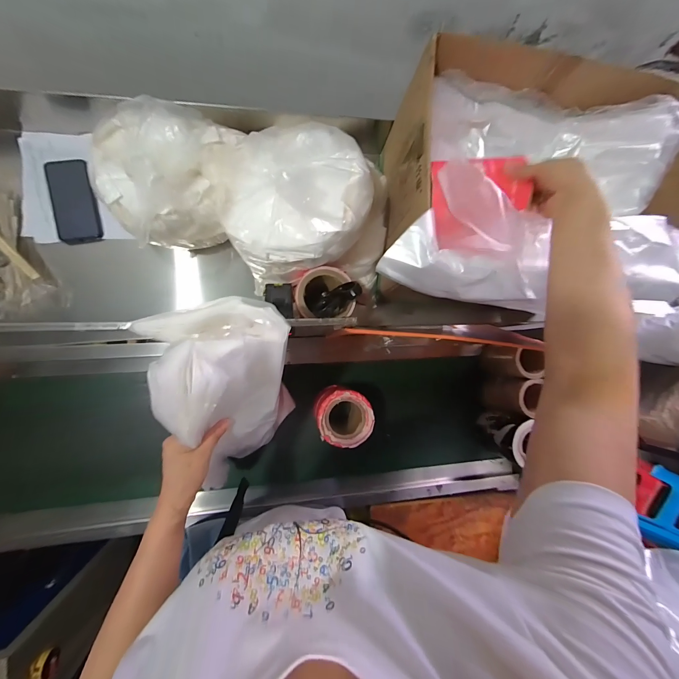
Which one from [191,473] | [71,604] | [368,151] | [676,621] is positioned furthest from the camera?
[71,604]

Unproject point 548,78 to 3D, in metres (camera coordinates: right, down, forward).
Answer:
(0.334, -0.418, 0.476)

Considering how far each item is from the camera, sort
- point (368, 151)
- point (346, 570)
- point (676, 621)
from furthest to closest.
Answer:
point (368, 151) → point (676, 621) → point (346, 570)

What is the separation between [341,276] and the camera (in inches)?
20.69

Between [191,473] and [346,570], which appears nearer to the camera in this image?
[346,570]

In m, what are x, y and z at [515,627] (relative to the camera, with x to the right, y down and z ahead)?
(0.109, 0.177, 0.183)

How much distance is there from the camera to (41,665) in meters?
0.720

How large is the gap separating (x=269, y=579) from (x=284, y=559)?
0.021 metres

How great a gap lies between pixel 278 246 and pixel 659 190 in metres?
0.632

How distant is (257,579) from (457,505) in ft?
2.435

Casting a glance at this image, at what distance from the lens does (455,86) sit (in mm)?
470

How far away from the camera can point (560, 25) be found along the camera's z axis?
2.226 ft

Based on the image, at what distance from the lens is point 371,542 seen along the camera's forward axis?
0.263 metres

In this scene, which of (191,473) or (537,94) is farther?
(537,94)

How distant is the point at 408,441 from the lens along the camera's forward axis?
1033mm

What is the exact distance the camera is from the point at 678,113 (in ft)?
1.546

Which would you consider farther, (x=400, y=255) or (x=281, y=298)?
(x=281, y=298)

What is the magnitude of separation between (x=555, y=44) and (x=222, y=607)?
119.5 centimetres

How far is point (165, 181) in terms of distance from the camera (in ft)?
1.578

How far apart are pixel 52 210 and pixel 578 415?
0.921 metres

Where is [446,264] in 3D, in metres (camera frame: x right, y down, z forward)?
(0.141, -0.099, 0.393)

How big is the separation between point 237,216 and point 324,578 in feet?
1.512

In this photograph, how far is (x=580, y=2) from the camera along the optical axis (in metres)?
0.635
